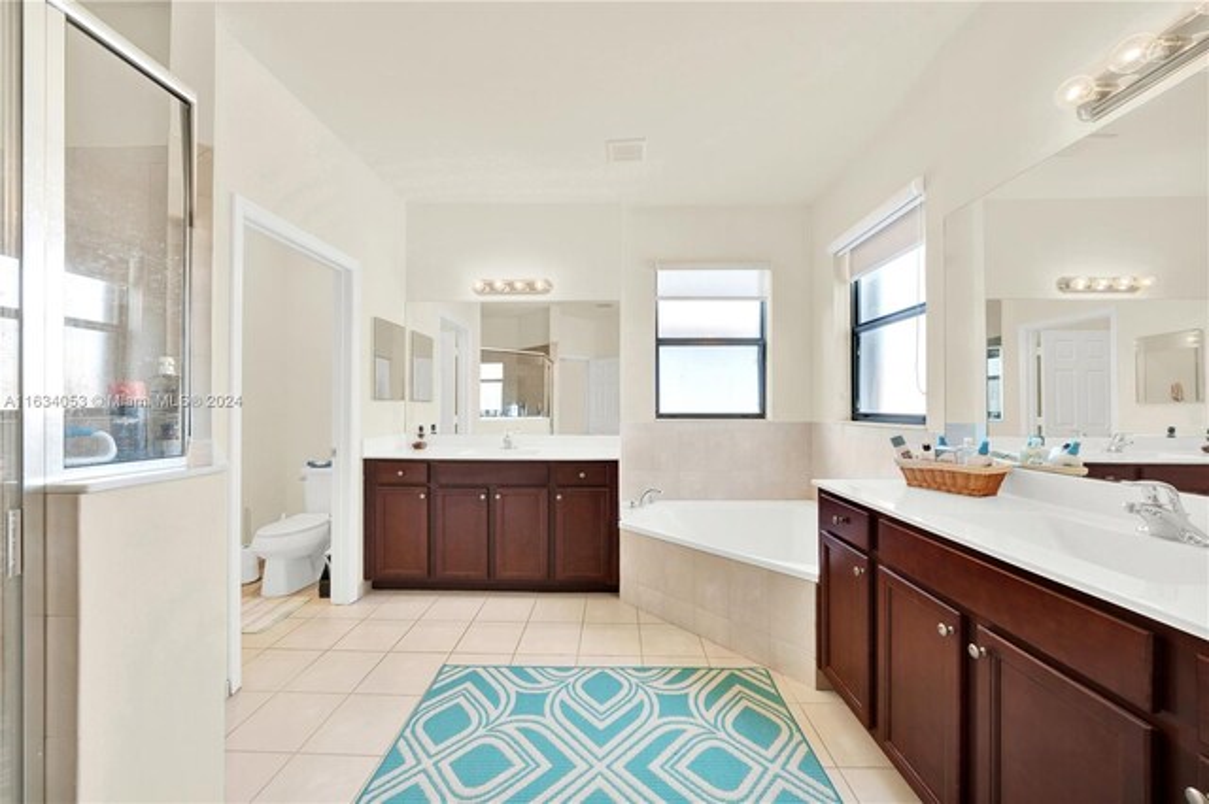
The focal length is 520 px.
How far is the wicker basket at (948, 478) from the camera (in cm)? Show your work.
Edge pixels: (898, 466), (1009, 472)
Real span: about 38.0 cm
Span in the image = sqrt((1009 - 898)^2 + (472 - 466)^2) = 111 px
Depth = focal length * real span / span in the image = 520 * 38.0 / 111 = 178.0 cm
